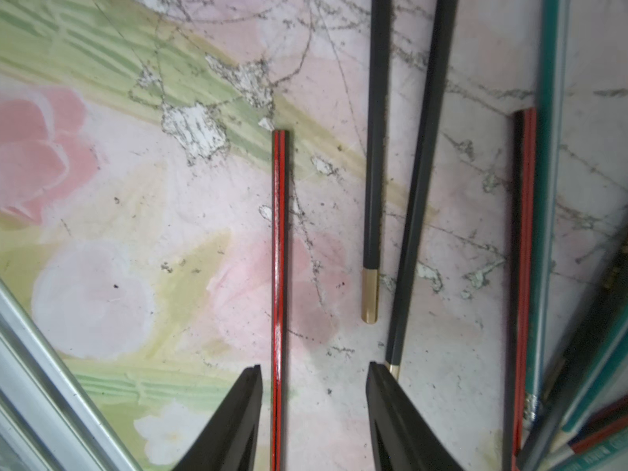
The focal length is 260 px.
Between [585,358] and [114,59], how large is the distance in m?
0.235

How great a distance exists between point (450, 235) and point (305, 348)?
0.274 ft

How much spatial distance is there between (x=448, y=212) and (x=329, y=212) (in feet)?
0.167

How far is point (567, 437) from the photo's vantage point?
133mm

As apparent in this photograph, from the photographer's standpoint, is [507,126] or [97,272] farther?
[97,272]

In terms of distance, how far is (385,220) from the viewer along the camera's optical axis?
11.5 centimetres

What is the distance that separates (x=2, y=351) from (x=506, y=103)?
0.267 m

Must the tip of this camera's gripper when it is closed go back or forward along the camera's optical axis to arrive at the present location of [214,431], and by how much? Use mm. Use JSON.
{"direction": "back", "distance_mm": 30}

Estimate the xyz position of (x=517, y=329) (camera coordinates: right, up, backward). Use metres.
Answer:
(0.089, -0.038, -0.117)

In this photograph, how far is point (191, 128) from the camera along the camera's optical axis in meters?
0.111

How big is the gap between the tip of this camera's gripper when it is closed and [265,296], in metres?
0.044

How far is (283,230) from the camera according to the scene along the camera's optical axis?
0.116 m

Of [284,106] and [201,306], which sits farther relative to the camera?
[201,306]

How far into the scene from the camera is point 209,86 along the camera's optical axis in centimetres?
10.7

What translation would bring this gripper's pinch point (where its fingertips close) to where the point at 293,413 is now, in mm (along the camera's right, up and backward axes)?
(-10, -38, -44)

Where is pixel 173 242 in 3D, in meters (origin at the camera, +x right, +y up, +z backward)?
(-0.066, -0.003, -0.123)

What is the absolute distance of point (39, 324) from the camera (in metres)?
0.136

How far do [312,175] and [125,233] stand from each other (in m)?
0.092

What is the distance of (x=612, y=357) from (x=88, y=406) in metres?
0.260

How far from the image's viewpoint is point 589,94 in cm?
10.1

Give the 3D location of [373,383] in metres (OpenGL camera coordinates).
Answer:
(0.020, -0.046, -0.089)

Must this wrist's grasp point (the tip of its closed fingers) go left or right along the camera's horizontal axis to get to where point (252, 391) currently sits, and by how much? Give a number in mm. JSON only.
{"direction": "left", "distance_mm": 19}

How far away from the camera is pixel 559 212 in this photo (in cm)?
11.1

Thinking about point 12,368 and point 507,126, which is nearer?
point 507,126

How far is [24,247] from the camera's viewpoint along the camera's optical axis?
127 mm
